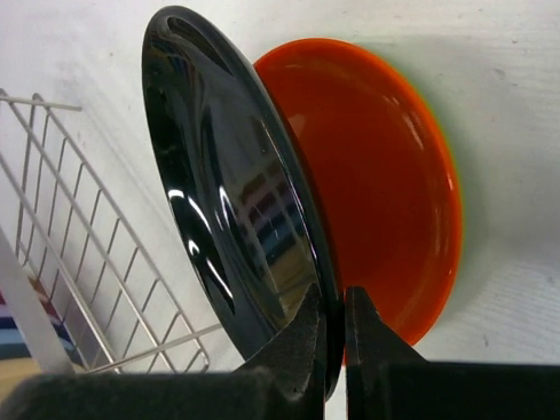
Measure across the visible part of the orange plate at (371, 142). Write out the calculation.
Real size: about 12.3 cm
Edge pixels: (324, 38), (435, 320)
Apparent size = sqrt((435 - 324)^2 + (320 - 38)^2) = 303 px
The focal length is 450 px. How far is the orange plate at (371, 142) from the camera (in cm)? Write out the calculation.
Depth = focal length * real size / apparent size = 450 * 12.3 / 303 = 18.3 cm
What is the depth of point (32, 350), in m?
0.23
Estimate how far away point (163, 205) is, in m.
0.33
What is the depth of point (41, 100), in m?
0.42
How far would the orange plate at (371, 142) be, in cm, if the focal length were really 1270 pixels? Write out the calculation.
Depth = focal length * real size / apparent size = 1270 * 12.3 / 303 = 51.6 cm
